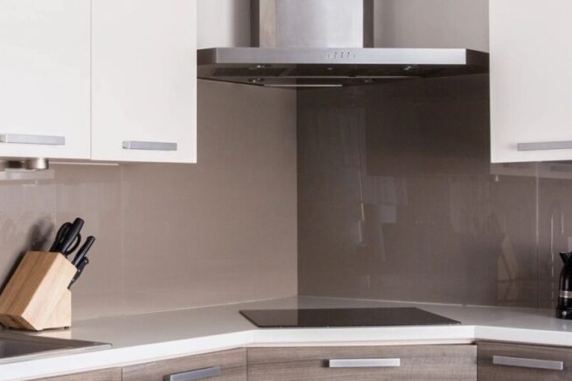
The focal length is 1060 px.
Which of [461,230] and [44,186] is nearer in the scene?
[44,186]

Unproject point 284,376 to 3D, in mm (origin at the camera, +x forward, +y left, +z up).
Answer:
(3002, 5, -524)

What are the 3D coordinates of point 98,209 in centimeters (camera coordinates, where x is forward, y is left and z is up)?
(335, 60, -6)

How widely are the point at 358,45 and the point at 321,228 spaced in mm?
851

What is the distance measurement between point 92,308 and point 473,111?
146cm

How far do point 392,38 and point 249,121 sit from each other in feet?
1.94

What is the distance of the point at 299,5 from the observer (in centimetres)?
355

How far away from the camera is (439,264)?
3836 millimetres

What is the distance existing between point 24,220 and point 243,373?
31.3 inches

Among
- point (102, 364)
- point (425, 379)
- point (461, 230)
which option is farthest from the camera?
point (461, 230)

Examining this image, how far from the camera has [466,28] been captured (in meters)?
3.72

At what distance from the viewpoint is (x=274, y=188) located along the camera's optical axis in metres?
4.08

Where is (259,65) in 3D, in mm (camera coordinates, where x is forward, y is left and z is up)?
(3315, 84, 387)

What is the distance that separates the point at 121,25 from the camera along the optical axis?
2.96 meters

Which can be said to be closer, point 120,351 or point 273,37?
point 120,351

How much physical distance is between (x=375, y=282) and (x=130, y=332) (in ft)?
4.23

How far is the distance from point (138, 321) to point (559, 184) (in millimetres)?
1450

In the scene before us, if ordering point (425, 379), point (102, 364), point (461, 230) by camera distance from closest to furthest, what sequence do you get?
point (102, 364) → point (425, 379) → point (461, 230)

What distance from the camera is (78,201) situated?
3293mm

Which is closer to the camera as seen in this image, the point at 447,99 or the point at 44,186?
the point at 44,186

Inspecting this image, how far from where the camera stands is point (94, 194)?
11.0ft

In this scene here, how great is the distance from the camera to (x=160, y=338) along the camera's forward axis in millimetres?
2794

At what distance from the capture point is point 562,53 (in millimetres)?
3208
